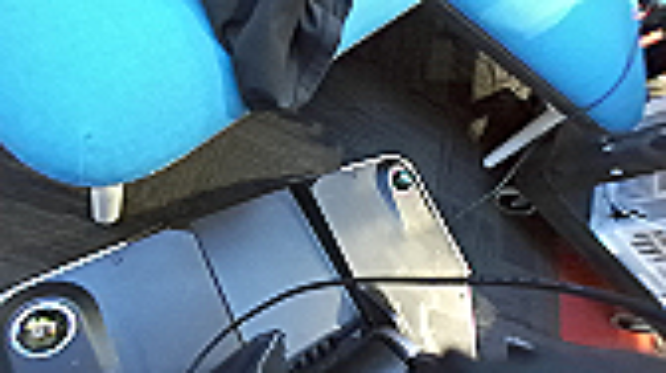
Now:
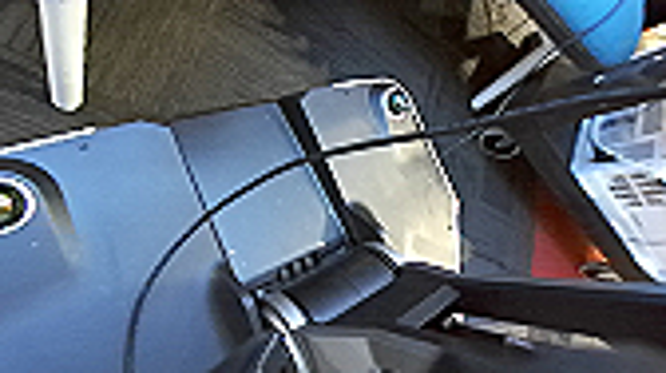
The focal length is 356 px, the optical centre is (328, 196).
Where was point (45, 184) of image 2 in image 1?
[85, 302]
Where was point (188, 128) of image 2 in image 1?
[211, 224]
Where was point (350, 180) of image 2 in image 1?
[362, 262]
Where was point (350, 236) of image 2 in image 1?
[365, 318]
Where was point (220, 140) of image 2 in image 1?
[239, 235]
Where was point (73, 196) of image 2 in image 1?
[108, 309]
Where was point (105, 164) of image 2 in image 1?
[138, 279]
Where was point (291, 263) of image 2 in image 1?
[309, 349]
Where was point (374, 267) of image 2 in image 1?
[387, 359]
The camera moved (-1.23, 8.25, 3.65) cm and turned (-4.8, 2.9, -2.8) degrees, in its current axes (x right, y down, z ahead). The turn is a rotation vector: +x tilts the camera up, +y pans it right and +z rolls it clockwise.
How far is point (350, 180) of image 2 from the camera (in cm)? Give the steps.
In image 1: (362, 262)
Lens distortion: small
With the camera's turn undone = (362, 262) rotated by (4.8, -2.9, 2.8) degrees = (341, 233)
Disparity in y = 233 - 180 = 53 px
Pixels from centre = 233 - 196 = 37 px
Depth = (focal length * move down - pixels from centre * move ahead) / disparity = (356 * 8.25 - 37 * 3.65) / 53 = (2937 - 135.05) / 53 = 2801.95 / 53 = 52.9 cm
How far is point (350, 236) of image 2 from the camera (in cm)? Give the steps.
In image 1: (365, 318)
Lens distortion: small
With the camera's turn undone = (365, 318) rotated by (4.8, -2.9, 2.8) degrees = (341, 286)
Disparity in y = 286 - 236 = 50 px
Pixels from centre = 286 - 196 = 90 px
Depth = (focal length * move down - pixels from centre * move ahead) / disparity = (356 * 8.25 - 90 * 3.65) / 50 = (2937 - 328.5) / 50 = 2608.5 / 50 = 52.2 cm
